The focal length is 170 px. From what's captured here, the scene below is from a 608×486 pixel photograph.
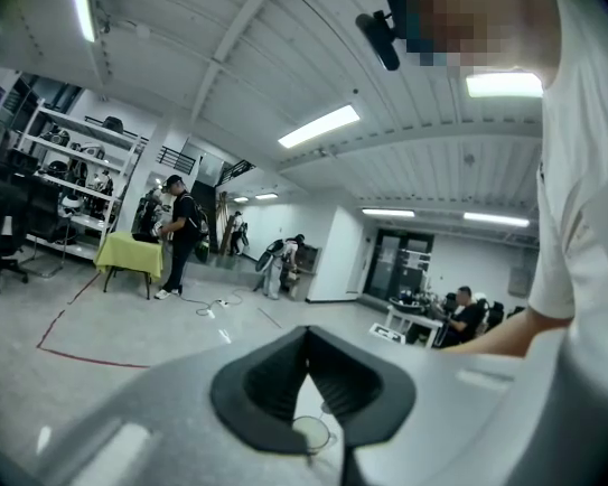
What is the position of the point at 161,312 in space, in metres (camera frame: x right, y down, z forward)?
(-1.679, 0.828, 1.546)

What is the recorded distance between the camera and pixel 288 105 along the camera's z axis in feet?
6.930

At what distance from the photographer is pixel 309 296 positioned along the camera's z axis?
4087 millimetres

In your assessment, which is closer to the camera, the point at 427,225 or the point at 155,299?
the point at 155,299

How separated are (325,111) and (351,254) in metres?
3.708

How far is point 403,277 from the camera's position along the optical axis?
4902mm

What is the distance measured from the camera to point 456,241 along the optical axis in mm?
4185

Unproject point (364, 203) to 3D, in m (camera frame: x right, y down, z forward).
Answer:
(1.733, -1.142, 4.636)

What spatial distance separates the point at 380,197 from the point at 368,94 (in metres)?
3.000

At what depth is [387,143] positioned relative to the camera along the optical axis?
2.079 m

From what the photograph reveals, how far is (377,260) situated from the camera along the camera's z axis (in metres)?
5.507

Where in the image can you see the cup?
[310,433]

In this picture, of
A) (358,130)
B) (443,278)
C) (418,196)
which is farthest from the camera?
(443,278)

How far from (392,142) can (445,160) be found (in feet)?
3.502

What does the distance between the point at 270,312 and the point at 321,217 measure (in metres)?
2.749

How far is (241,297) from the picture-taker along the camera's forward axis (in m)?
3.071

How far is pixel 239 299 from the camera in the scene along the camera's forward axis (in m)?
2.910

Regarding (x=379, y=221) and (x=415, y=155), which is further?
(x=379, y=221)
